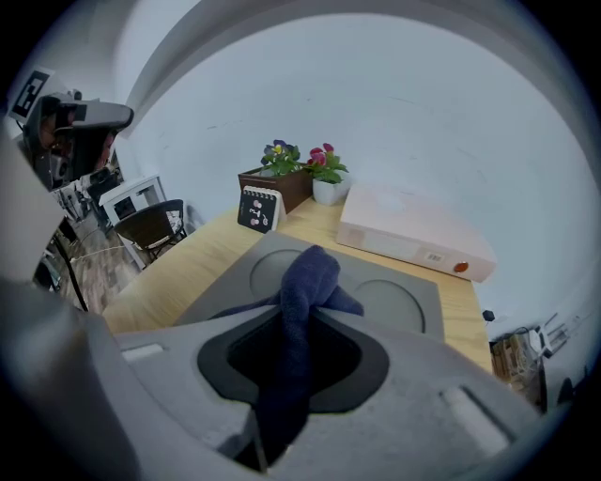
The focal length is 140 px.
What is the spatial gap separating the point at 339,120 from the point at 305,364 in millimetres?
488

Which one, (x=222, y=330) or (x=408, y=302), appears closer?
(x=222, y=330)

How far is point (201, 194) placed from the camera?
0.76 m

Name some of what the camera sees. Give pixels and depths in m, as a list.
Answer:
- grey box (399, 303): 0.117 m
- cloth (307, 277): 0.099 m

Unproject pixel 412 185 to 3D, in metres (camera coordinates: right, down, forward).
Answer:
(0.324, -0.149, 0.323)

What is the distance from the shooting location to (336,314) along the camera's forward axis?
0.281 feet

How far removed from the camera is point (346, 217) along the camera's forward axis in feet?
0.72

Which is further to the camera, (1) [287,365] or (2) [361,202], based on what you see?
(2) [361,202]

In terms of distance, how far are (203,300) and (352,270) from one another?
161mm

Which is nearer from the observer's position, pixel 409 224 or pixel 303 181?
pixel 409 224

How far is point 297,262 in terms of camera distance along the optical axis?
4.23 inches

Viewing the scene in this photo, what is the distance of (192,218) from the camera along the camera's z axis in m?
0.98

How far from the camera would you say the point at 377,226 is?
203 millimetres

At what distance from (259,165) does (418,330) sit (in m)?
0.60

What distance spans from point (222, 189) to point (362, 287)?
2.483 ft

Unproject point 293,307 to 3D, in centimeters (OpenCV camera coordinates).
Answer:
(-0.3, 4.7, 9.1)

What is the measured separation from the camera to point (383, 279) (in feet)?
0.46

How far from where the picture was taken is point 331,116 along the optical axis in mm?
316
